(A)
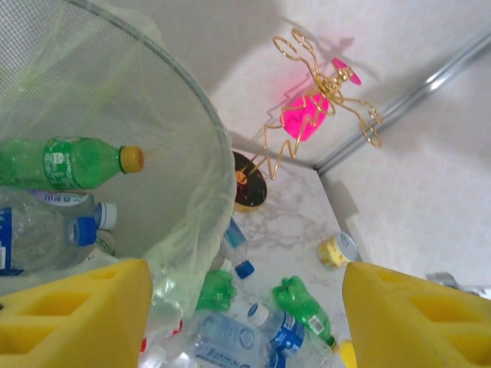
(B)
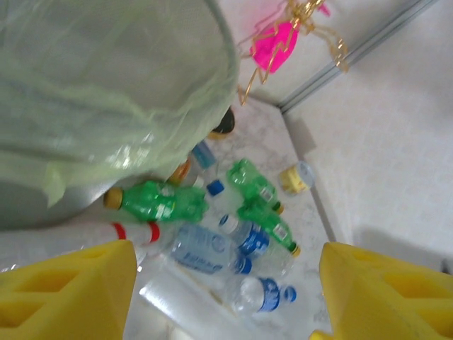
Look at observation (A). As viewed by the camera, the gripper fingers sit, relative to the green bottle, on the right.
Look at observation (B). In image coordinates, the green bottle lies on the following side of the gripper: left.
